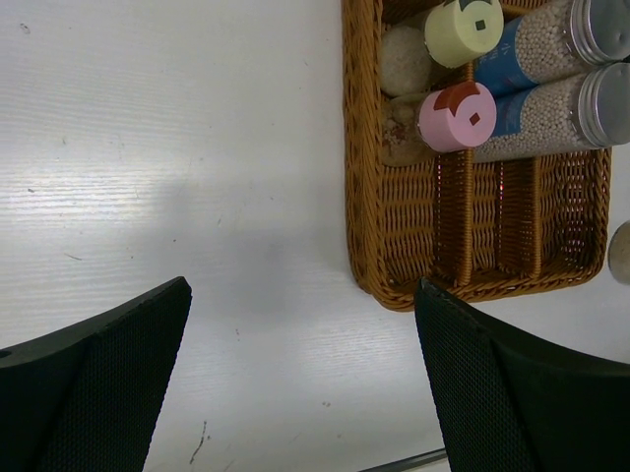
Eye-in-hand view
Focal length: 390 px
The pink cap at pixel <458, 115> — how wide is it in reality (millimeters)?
roughly 56 mm
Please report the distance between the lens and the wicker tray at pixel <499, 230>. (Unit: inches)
roughly 16.8 in
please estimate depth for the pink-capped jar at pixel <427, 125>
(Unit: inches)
roughly 11.4 in
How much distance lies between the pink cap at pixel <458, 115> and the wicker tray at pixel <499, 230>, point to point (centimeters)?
roughly 20.1 cm
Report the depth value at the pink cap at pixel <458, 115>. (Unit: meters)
roughly 0.273 m
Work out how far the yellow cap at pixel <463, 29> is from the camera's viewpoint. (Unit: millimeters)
roughly 269 mm
